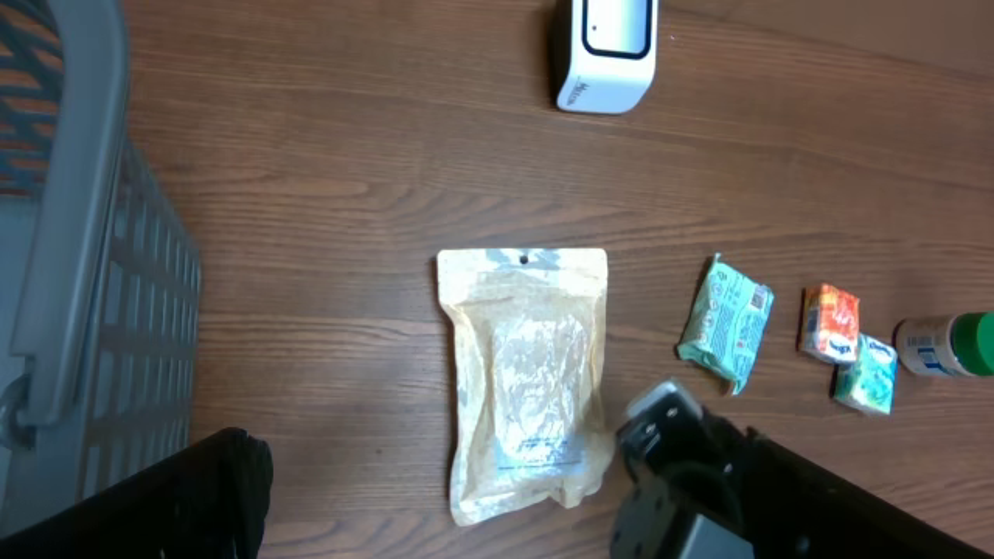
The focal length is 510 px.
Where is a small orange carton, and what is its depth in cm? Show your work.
Location: (830, 326)
Edges: (826, 360), (835, 288)
Size in pixels = √((835 − 826)² + (360 − 288)²) = 73 px
Actual size ≈ 8.0 cm
Distance from the camera = focal length × actual size / size in pixels = 510 × 8.0 / 73 = 55.9 cm
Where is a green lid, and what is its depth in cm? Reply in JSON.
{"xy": [965, 340], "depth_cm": 51.5}
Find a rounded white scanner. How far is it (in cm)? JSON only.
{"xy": [601, 28], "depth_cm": 46.7}
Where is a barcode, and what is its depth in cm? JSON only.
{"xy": [761, 294], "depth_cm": 51.8}
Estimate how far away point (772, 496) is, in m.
0.085
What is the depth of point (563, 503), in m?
0.437
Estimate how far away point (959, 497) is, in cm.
57.1
